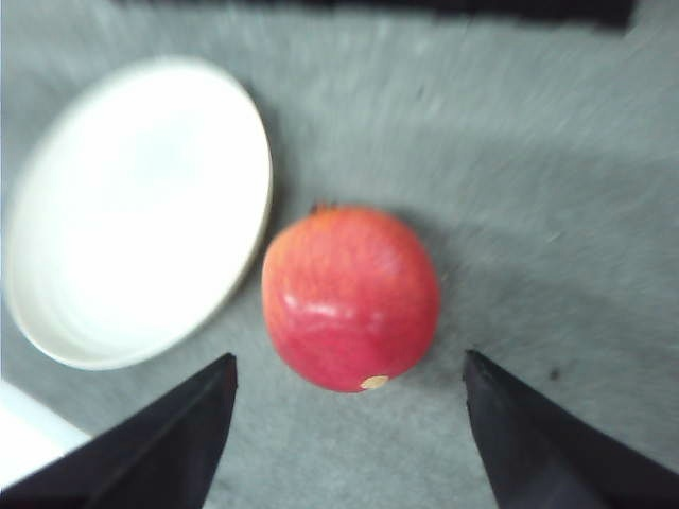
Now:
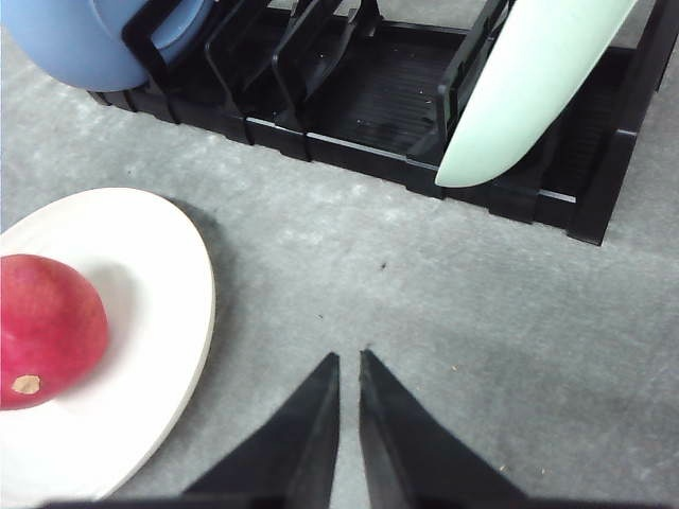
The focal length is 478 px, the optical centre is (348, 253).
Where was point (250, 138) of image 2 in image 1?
[271, 3]
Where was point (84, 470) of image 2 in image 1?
[183, 307]
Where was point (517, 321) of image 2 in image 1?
[553, 117]
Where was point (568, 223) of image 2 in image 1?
[595, 17]
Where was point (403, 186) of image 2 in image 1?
[430, 16]
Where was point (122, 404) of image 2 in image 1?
[203, 253]
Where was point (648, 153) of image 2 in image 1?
out of view
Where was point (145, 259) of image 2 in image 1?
[194, 132]
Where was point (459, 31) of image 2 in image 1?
out of view
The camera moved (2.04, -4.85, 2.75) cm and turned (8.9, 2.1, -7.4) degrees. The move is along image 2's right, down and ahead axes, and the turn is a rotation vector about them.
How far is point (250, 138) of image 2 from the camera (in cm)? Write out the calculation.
Same point in image 1: (271, 3)
Lens distortion: small
Without the rotation = (271, 3) rotated by (-8.9, -2.1, 7.4) degrees = (285, 82)
Parallax in y = 82 − 138 = -56 px
Pixels from centre = 82 − 253 = -171 px
Depth = (focal length × move down − pixels from centre × move ahead) / parallax = (478 × (-4.85) − (-171) × 2.75) / (-56) = (-2318.3 − (-470.25)) / (-56) = -1848.05 / (-56) = 33.0 cm
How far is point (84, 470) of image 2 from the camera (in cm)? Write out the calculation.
Same point in image 1: (183, 307)
Lens distortion: small
Without the rotation = (183, 307) rotated by (-8.9, -2.1, 7.4) degrees = (148, 361)
Parallax in y = 361 − 470 = -109 px
Pixels from centre = 361 − 253 = 108 px
Depth = (focal length × move down − pixels from centre × move ahead) / parallax = (478 × (-4.85) − 108 × 2.75) / (-109) = (-2318.3 − 297) / (-109) = -2615.3 / (-109) = 24.0 cm
